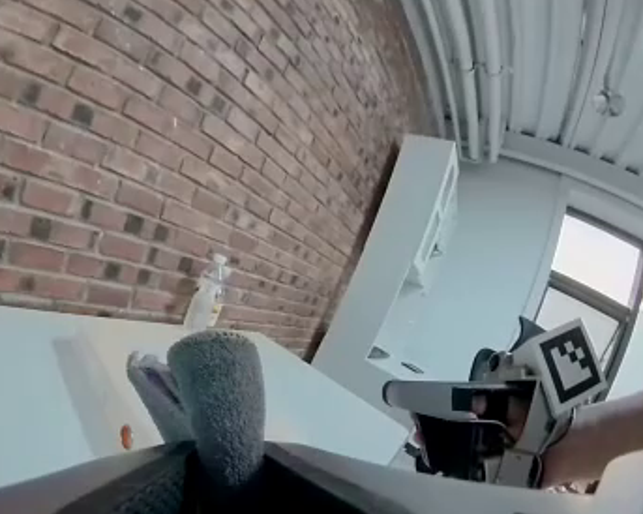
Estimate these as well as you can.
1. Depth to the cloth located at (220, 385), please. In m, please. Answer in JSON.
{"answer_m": 0.09}
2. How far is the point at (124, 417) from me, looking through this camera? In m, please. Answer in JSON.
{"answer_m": 0.27}
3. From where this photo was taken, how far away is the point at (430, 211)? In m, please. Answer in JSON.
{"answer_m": 1.45}
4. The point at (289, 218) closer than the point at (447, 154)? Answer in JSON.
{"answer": true}
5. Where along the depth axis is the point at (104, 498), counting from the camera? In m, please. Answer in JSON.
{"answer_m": 0.04}
